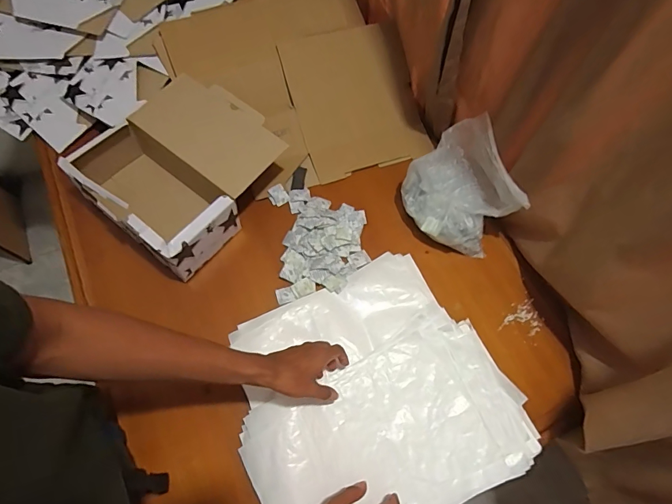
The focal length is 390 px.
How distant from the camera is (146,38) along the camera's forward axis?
0.83 m

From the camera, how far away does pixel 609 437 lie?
0.51 metres

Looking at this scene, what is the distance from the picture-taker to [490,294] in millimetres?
740

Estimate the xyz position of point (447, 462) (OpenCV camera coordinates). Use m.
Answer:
(0.171, 0.322, 0.602)

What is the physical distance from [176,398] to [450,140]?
65.9 cm

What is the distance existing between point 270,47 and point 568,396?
2.916 feet

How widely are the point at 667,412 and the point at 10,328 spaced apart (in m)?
0.62

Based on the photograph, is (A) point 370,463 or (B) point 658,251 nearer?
(B) point 658,251

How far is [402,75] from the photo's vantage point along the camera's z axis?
2.908 ft

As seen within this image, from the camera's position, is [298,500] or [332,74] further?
[332,74]

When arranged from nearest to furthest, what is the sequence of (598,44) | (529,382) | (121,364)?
(121,364) → (598,44) → (529,382)

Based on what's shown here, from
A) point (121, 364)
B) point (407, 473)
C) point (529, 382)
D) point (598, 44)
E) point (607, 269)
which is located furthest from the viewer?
point (529, 382)

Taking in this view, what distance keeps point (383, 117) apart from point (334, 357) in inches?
22.52

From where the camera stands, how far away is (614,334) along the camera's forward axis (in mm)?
577

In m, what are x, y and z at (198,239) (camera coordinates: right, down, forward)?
(-0.233, -0.021, 0.666)

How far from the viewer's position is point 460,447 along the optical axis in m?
0.61

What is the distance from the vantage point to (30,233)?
167.5 cm

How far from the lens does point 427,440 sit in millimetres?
615

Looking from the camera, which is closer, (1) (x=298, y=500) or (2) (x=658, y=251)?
(2) (x=658, y=251)

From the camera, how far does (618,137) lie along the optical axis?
48.7 cm

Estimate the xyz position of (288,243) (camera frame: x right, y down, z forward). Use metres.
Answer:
(-0.092, -0.017, 0.754)

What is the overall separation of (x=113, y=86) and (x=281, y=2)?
0.41 m

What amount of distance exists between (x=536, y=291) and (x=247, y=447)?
0.58 m
